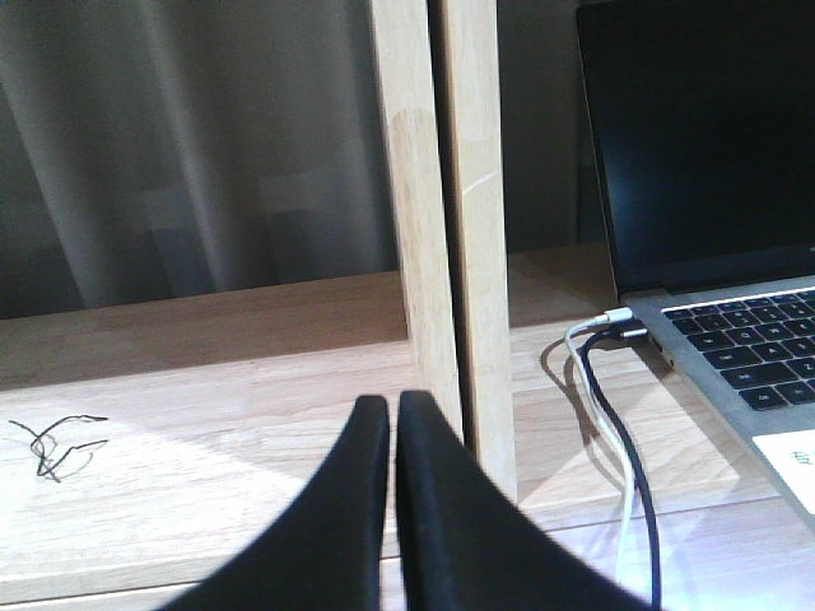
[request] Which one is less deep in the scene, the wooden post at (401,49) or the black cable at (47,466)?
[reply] For the wooden post at (401,49) versus the black cable at (47,466), closer to the camera is the wooden post.
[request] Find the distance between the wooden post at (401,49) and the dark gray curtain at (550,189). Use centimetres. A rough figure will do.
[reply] The distance separating the wooden post at (401,49) and the dark gray curtain at (550,189) is roughly 45 cm.
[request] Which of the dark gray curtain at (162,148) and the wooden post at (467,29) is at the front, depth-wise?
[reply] Looking at the dark gray curtain at (162,148) and the wooden post at (467,29), the camera sits closer to the wooden post.
